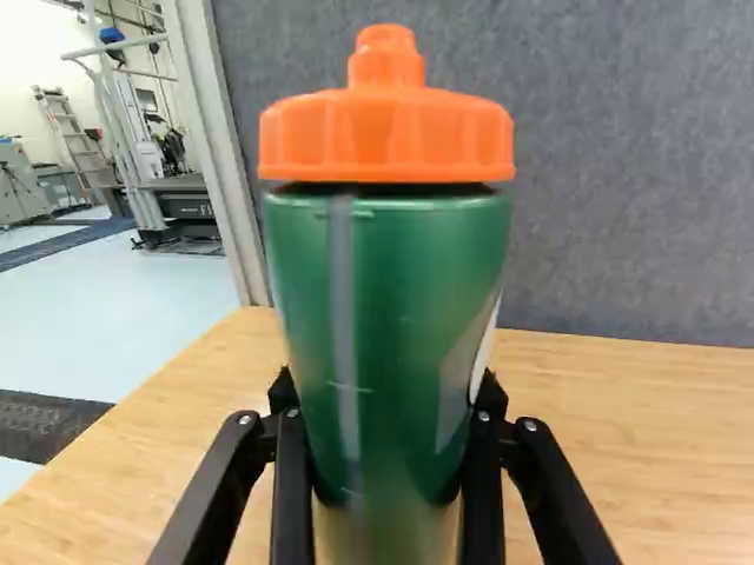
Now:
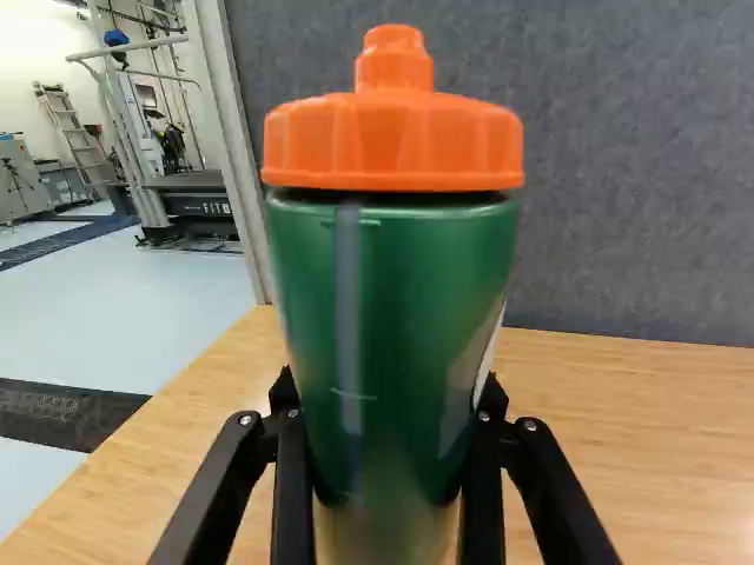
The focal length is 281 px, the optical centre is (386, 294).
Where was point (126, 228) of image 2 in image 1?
[123, 232]
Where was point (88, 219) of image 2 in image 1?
[86, 223]
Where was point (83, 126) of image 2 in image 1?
[83, 130]
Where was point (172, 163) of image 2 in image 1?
[172, 166]
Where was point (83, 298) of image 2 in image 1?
[73, 302]
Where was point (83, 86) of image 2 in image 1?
[81, 89]
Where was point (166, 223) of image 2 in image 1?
[163, 225]
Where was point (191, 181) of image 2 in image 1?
[185, 182]
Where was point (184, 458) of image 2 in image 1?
[113, 525]
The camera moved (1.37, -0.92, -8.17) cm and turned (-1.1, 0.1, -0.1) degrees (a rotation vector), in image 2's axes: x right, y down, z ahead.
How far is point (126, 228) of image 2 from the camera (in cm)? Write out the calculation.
Same point in image 1: (123, 232)
Lens distortion: small
With the camera's turn undone = (123, 232) rotated by (1.1, -0.1, 0.1) degrees = (121, 226)
Disparity in x = 121 - 126 = -5 px, too small to triangulate
Depth by eye ≈ 328.1 cm
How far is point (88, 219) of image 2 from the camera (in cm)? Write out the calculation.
Same point in image 1: (86, 223)
Lens distortion: small
With the camera's turn undone = (86, 223) rotated by (1.1, -0.1, 0.1) degrees = (84, 217)
Disparity in x = 84 - 88 = -4 px, too small to triangulate
Depth by eye ≈ 375.4 cm
